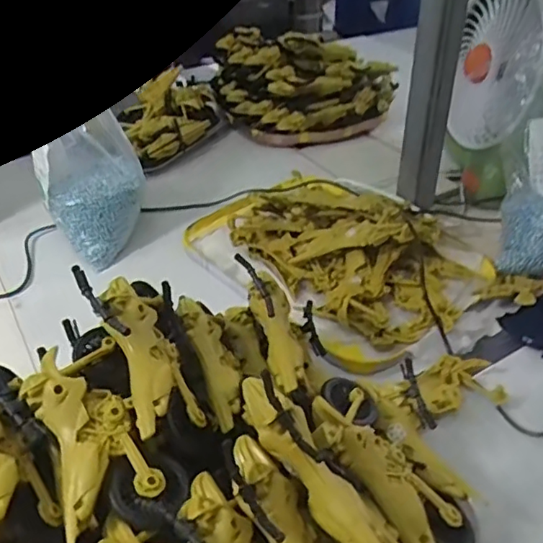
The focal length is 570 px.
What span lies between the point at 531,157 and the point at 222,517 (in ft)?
1.436

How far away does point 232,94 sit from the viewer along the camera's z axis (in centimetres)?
81.2

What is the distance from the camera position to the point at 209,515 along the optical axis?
10.14 inches

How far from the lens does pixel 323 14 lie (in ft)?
6.974

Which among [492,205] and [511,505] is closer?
[511,505]

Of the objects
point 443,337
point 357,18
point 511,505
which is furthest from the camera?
point 357,18

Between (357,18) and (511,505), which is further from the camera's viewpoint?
(357,18)

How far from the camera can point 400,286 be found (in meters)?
0.515

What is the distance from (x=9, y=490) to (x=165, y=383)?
8.5 centimetres

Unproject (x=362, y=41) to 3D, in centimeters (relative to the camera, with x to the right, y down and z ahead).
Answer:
(20.3, -51.3, 127.5)

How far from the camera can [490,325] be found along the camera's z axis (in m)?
0.490

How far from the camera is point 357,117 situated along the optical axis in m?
0.760

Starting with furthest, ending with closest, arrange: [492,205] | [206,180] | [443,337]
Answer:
1. [206,180]
2. [492,205]
3. [443,337]

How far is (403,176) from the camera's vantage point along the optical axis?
1.952 ft

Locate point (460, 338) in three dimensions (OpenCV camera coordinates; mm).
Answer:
(153, 55, 463)

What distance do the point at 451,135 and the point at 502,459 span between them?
421mm

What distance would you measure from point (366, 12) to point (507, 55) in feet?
3.025

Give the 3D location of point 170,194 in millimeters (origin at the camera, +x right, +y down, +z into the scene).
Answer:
(-119, -90, 670)

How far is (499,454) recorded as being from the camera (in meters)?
0.392

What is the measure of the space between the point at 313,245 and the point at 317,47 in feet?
1.152

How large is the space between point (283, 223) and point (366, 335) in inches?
5.87

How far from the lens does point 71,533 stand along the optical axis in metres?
0.251

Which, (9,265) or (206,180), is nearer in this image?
(9,265)
